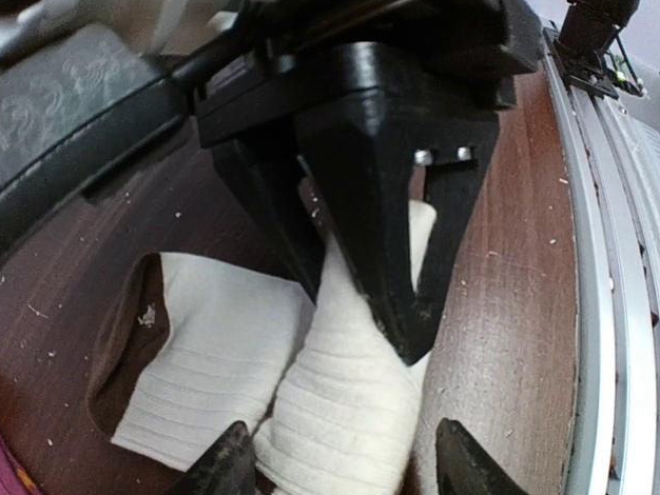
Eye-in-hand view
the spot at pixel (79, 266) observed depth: 6 in.
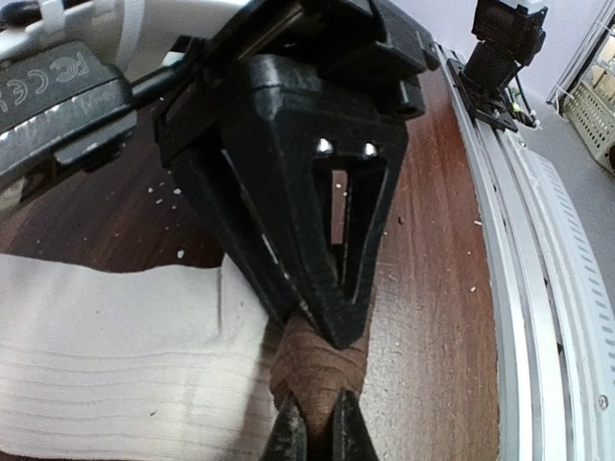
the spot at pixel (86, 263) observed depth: 5 in.
